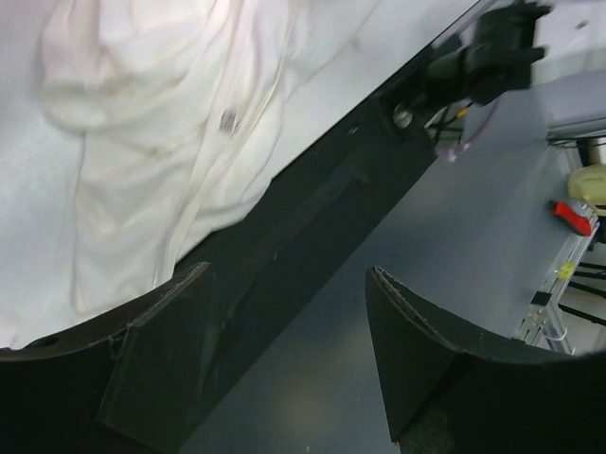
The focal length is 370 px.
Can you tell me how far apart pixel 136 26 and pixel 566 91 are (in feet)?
2.419

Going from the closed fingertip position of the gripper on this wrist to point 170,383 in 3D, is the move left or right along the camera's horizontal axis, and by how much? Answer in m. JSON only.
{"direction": "left", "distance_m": 0.031}

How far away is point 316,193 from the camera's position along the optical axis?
1.397 ft

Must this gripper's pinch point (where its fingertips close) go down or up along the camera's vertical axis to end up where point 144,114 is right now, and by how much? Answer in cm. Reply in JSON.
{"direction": "up", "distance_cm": 11.4}

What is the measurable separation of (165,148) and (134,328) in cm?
26.9

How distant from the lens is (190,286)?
0.394ft

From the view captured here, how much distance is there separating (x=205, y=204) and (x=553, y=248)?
71.9cm

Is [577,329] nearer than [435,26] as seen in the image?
No

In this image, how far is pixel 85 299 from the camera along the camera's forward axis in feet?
1.005

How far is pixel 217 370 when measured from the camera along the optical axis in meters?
0.370

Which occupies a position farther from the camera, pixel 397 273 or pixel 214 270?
pixel 397 273

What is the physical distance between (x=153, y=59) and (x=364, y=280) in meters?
0.331

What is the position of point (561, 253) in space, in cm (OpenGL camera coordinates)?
(54.0, -4.7, -76.1)

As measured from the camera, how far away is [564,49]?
359mm

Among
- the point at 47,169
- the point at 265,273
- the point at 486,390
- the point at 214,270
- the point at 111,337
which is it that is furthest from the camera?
the point at 265,273

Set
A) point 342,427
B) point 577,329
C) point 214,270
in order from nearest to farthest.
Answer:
point 214,270 < point 342,427 < point 577,329

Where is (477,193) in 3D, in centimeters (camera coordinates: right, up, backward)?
(28.3, 6.1, -59.4)

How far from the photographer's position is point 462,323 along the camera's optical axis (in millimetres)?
88

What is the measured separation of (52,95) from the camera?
0.944 feet

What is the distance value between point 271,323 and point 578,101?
693 mm

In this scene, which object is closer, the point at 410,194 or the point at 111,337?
the point at 111,337

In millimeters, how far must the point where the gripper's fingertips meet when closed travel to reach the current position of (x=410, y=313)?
65

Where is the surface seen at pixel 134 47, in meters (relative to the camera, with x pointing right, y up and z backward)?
(-0.129, 0.143, -0.286)

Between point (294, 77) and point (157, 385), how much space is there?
14.58 inches

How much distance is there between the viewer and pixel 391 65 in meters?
0.480

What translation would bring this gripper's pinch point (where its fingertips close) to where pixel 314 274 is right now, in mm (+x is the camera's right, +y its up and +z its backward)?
(21, -33, -279)

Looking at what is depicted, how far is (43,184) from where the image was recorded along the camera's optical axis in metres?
0.287
